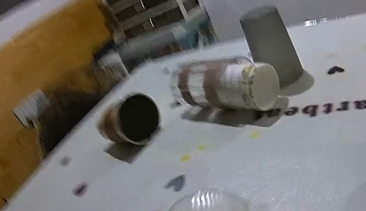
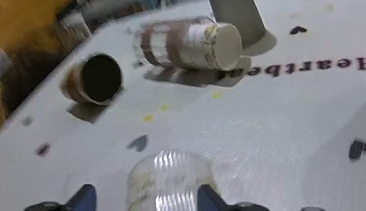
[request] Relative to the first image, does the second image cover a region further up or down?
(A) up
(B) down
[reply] (B) down
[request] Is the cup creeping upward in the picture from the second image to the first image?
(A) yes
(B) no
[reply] (B) no
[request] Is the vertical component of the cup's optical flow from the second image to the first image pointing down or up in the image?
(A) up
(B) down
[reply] (B) down
